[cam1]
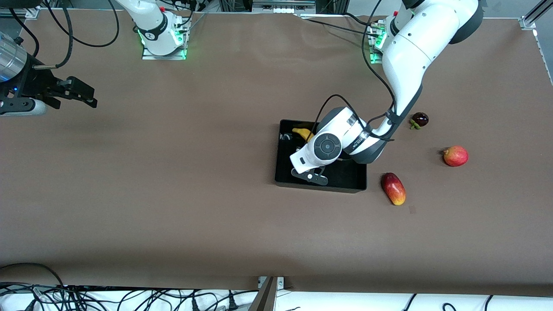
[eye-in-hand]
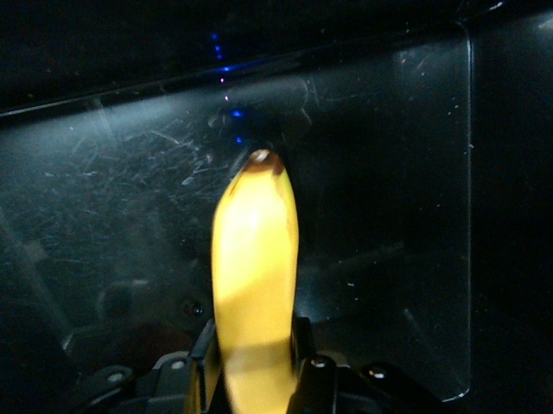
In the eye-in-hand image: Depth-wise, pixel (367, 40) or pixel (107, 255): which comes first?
Pixel (367, 40), by the look of it.

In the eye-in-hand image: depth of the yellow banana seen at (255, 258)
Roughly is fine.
Estimated at 13 centimetres.

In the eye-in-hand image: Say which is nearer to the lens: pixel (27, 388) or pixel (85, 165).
Pixel (85, 165), by the look of it.

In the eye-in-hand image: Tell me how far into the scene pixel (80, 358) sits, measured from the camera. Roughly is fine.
Close to 18 centimetres.

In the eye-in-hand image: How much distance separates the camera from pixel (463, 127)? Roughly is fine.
Pixel (463, 127) sits about 15 centimetres away.

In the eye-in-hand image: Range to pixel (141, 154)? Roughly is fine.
Depth: 15 centimetres.

